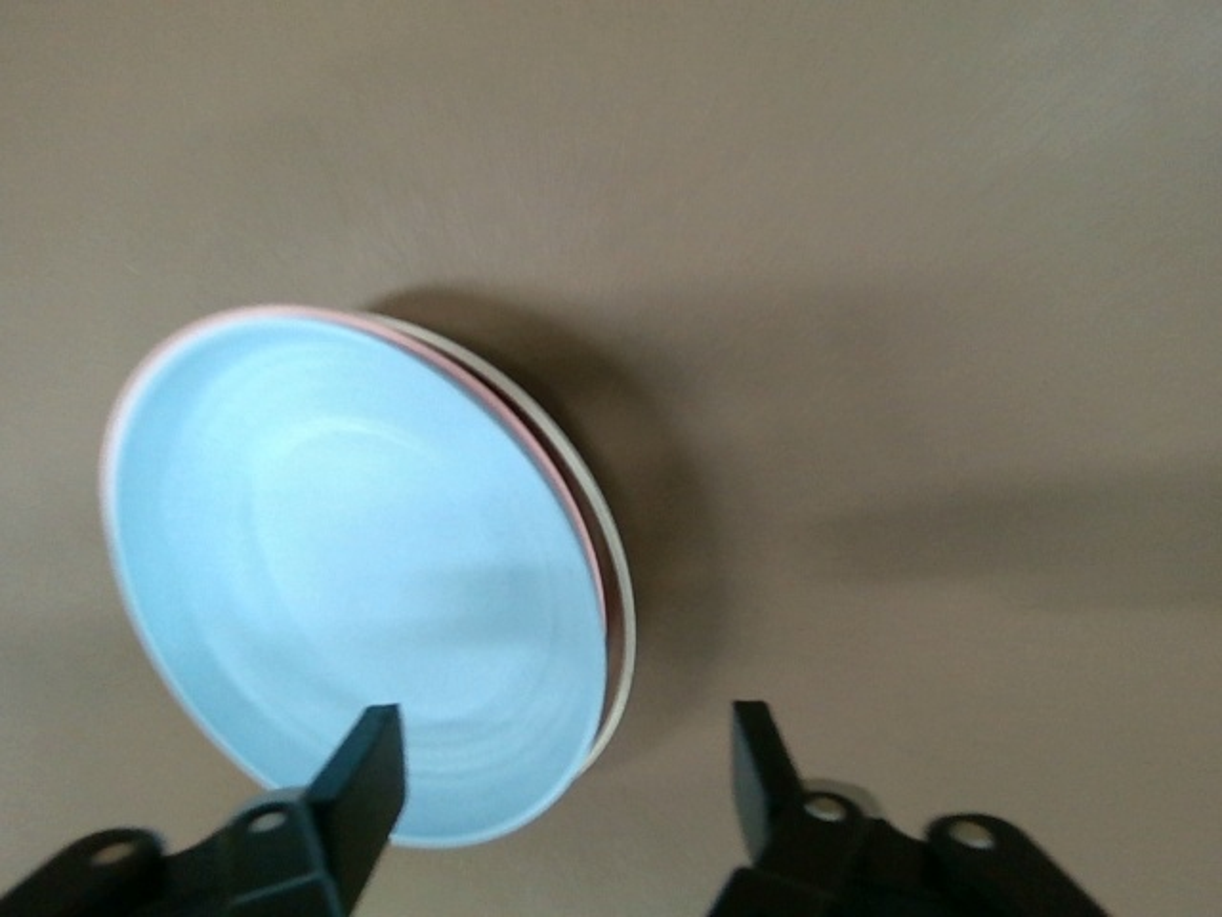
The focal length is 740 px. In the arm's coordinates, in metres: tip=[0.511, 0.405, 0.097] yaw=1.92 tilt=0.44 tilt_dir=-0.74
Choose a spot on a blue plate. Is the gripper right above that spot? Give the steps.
Blue plate: pixel (344, 574)
Spot straight below the gripper: (684, 562)
Offset right in the image ≈ -0.122 m
Offset up in the image ≈ -0.014 m
Image right, in the arm's axes = (cos(yaw), sin(yaw)) = (cos(1.92), sin(1.92)) = (-0.342, 0.940)
Image up, in the arm's axes = (-sin(yaw), cos(yaw)) = (-0.940, -0.342)
Move = offset right * image right + offset up * image up = -0.122 * (-0.342, 0.940) + (-0.014) * (-0.940, -0.342) = (0.055, -0.110) m
Target = tip + move = (0.511, 0.405) + (0.055, -0.110) = (0.566, 0.295) m
Distance to move = sqrt(0.055^2 + (-0.110)^2) = 0.123 m
Lined up (within 0.02 m)? 0.123 >= 0.02, so no
